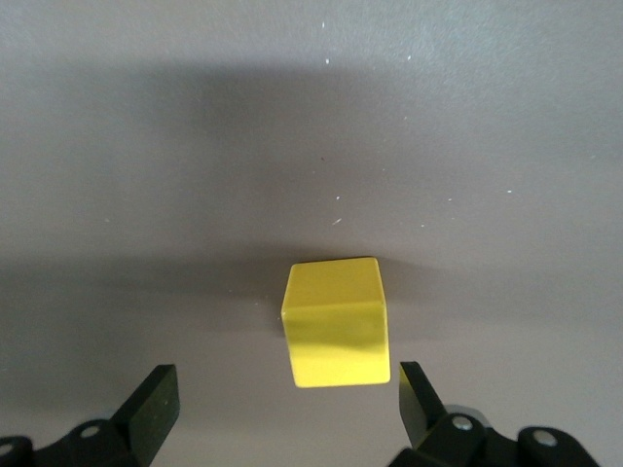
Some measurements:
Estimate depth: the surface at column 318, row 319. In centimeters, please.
17.6 centimeters

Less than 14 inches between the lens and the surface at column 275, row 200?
Yes

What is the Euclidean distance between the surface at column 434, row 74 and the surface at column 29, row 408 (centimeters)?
35.9 centimeters

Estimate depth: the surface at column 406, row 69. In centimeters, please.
17.8 centimeters

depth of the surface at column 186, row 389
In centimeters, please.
26.6 centimeters

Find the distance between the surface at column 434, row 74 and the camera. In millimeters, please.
178 millimeters

